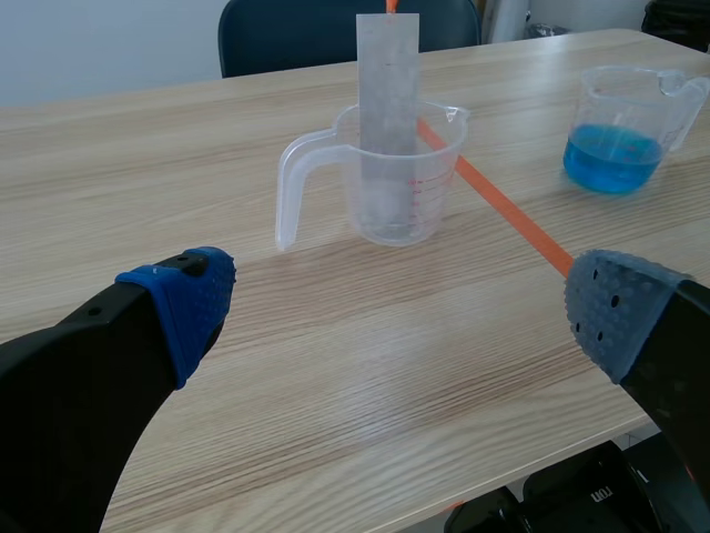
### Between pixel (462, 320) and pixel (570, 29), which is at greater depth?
Pixel (570, 29)

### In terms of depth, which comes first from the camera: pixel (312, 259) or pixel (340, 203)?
Pixel (312, 259)

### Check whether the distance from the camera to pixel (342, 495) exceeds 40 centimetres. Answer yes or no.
No

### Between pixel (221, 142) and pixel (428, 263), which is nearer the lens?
Pixel (428, 263)

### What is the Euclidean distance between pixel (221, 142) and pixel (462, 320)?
Around 32.4 centimetres

